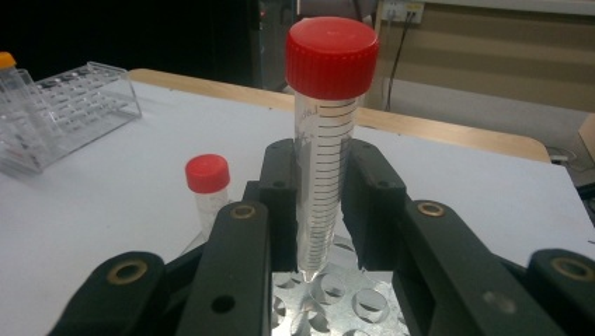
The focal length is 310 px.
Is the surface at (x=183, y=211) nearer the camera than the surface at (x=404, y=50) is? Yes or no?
yes
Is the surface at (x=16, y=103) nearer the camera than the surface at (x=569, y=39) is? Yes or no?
yes
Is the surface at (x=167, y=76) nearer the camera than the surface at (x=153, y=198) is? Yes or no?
no
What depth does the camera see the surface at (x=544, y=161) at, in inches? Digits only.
16.0
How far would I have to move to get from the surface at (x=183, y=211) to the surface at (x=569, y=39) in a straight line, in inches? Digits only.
58.9
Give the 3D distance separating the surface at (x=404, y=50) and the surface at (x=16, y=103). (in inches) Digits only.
56.2
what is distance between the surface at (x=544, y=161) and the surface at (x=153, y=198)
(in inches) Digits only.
19.4
